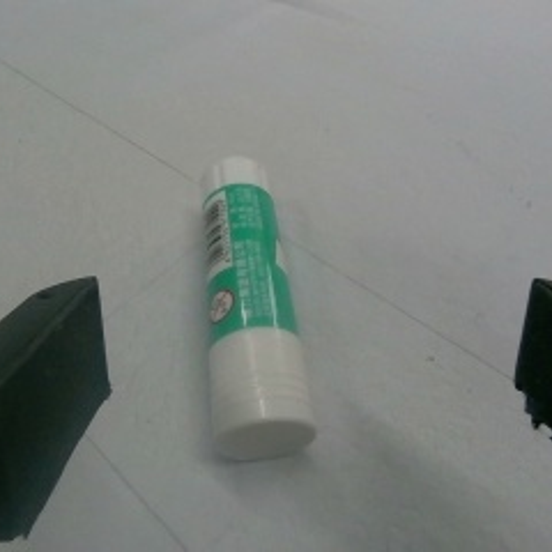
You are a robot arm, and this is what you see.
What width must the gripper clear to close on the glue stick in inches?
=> 0.9 inches
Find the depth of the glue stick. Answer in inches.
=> 4.8 inches
